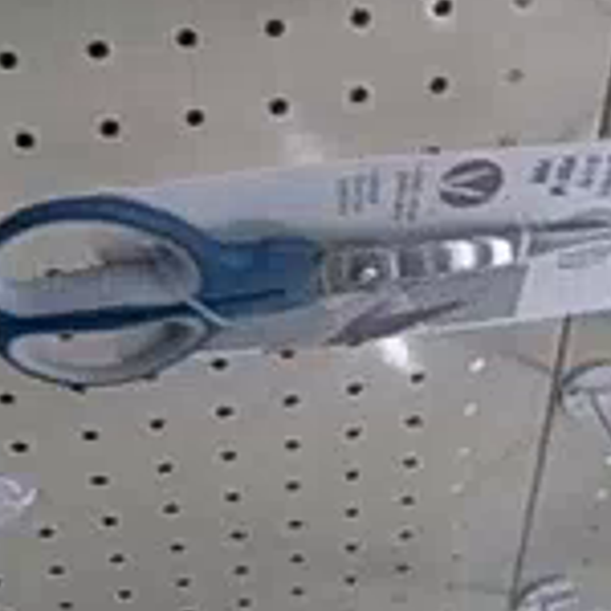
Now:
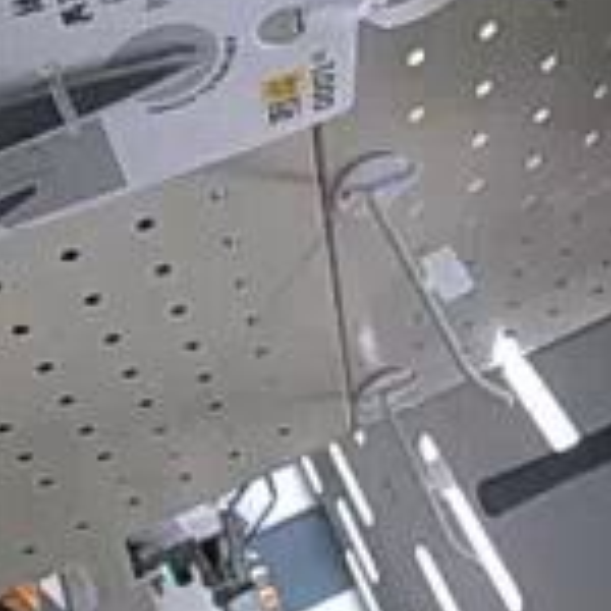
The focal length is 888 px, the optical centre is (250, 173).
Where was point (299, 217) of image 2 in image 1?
[530, 405]
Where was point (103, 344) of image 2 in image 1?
[344, 477]
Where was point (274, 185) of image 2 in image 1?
[523, 370]
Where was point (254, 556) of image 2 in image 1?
out of view
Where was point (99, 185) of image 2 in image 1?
[499, 311]
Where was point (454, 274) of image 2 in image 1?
out of view
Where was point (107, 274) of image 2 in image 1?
[373, 413]
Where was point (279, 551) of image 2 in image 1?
out of view
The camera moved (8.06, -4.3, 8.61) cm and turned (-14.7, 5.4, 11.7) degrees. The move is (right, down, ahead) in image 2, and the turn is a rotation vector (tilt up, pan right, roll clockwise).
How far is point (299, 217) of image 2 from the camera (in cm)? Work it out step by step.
Match in image 1: (530, 405)
Lens distortion: small
Without the rotation = (530, 405) rotated by (14.7, -5.4, -11.7) degrees = (451, 121)
Shift in x = 451 − 299 = 152 px
Pixels from centre = 451 − 250 = 201 px
Depth = (focal length × move right − pixels from centre × move ahead) ÷ shift = (888 × 8.06 − 201 × 8.61) ÷ 152 = (7157.28 − 1730.61) ÷ 152 = 5426.67 ÷ 152 = 35.7 cm
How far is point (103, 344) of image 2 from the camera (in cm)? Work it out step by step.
Match in image 1: (344, 477)
Lens distortion: small
Without the rotation = (344, 477) rotated by (14.7, -5.4, -11.7) degrees = (291, 223)
Shift in x = 291 − 103 = 188 px
Pixels from centre = 291 − 250 = 41 px
Depth = (focal length × move right − pixels from centre × move ahead) ÷ shift = (888 × 8.06 − 41 × 8.61) ÷ 188 = (7157.28 − 353.01) ÷ 188 = 6804.27 ÷ 188 = 36.2 cm
